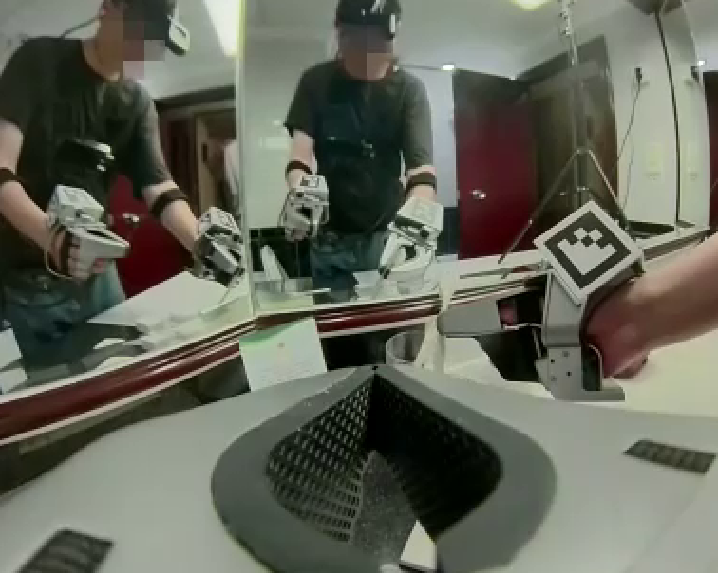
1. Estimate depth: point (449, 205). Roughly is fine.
about 183cm
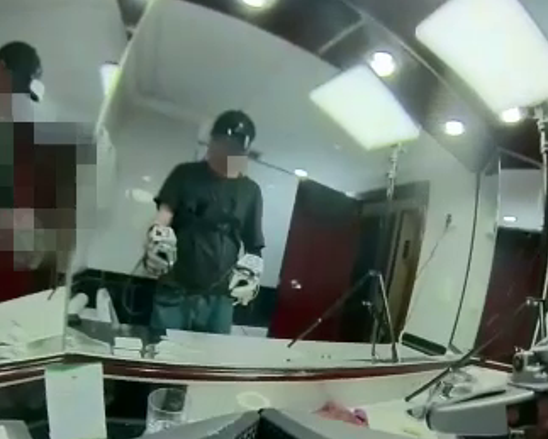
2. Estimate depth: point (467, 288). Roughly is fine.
about 131cm
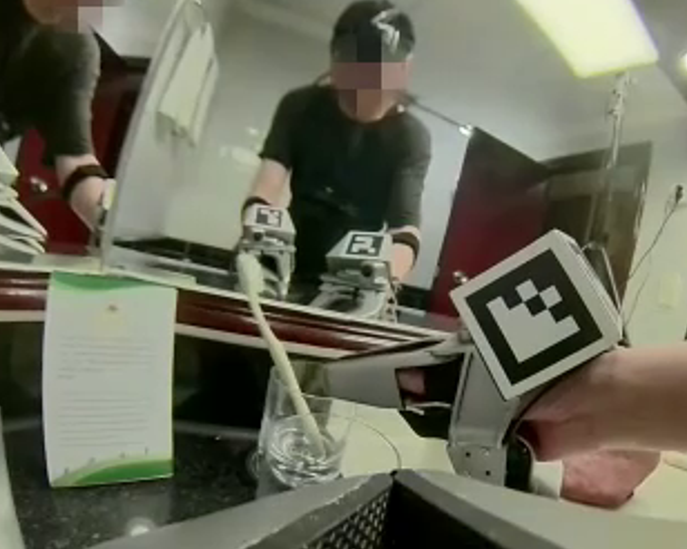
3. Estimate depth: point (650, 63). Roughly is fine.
about 69cm
